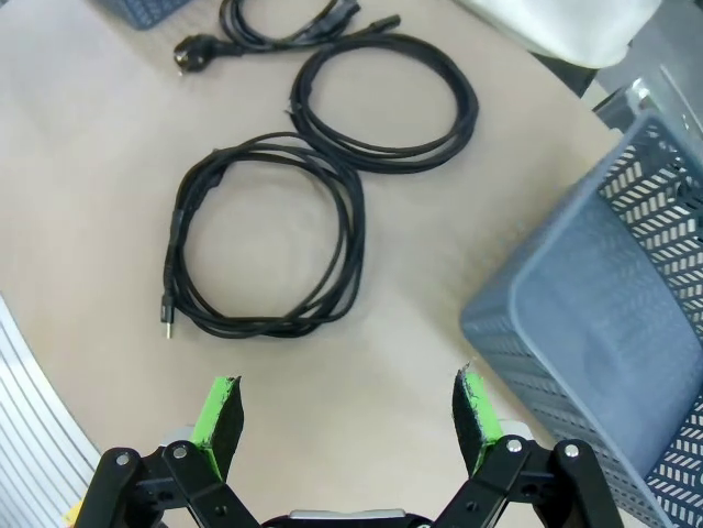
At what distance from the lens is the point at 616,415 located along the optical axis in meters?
0.305

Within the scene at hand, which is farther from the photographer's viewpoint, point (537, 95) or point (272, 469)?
point (537, 95)

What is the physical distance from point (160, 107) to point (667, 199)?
0.484 metres

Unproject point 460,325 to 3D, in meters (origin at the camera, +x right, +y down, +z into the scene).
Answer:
(0.088, 0.041, 0.313)

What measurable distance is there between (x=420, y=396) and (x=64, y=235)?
36.1cm

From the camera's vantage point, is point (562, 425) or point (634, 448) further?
point (634, 448)

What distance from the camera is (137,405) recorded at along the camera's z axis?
0.964ft

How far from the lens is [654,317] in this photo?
0.321 metres

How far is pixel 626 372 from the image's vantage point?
311 mm

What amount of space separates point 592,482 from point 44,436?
430mm

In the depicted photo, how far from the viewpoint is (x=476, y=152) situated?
1.124 feet

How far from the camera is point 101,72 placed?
0.345 metres

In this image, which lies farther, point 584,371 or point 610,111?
point 610,111

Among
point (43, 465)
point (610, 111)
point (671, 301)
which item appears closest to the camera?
point (43, 465)

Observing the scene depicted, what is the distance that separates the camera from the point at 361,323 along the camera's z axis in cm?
31.4

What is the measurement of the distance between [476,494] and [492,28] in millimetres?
463

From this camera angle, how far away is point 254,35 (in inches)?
13.33

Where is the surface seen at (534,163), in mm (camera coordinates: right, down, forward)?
(176, -106, 344)

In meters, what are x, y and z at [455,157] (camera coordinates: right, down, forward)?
(0.094, -0.105, 0.341)

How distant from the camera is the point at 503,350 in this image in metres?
0.248

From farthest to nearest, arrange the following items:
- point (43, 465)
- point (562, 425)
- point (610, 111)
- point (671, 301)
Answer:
point (610, 111) → point (671, 301) → point (43, 465) → point (562, 425)

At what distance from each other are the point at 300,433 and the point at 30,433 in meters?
0.286

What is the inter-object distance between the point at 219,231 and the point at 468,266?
21.2cm
